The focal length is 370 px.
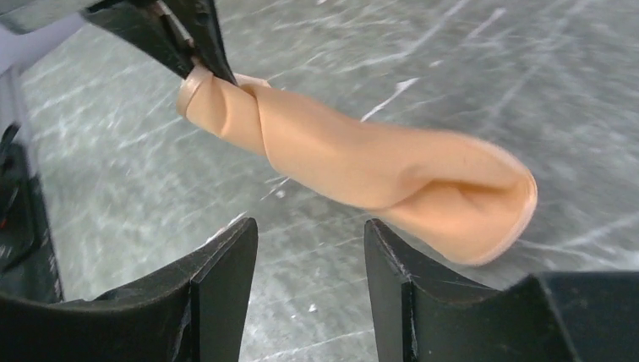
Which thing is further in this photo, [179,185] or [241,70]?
[241,70]

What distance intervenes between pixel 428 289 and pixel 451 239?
17.9cm

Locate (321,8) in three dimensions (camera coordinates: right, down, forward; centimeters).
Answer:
(0.3, -21.2, 45.0)

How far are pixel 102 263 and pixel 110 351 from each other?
0.405 meters

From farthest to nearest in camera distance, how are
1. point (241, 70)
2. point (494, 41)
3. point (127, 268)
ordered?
point (241, 70), point (127, 268), point (494, 41)

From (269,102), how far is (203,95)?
4.1 cm

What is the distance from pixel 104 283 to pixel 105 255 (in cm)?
3.1

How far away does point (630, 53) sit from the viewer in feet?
0.997

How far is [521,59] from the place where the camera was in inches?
13.17

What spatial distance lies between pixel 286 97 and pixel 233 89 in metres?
0.035

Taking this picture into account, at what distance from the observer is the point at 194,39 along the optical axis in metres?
0.212

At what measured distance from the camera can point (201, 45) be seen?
0.217m

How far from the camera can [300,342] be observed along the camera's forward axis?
0.969ft

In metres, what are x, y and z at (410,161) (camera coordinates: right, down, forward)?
(0.055, -0.012, 0.223)

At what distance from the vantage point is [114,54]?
0.557 m

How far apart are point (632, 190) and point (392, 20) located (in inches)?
10.90

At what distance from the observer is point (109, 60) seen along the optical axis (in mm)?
554

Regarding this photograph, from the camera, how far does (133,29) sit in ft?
0.608

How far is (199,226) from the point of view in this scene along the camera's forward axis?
374 millimetres

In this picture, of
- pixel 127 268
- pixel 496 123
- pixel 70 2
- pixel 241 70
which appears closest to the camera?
pixel 70 2

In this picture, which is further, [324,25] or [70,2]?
[324,25]

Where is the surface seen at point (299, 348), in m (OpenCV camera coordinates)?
(-0.016, 0.134, 0.293)

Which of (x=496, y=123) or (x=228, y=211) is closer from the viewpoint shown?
(x=496, y=123)
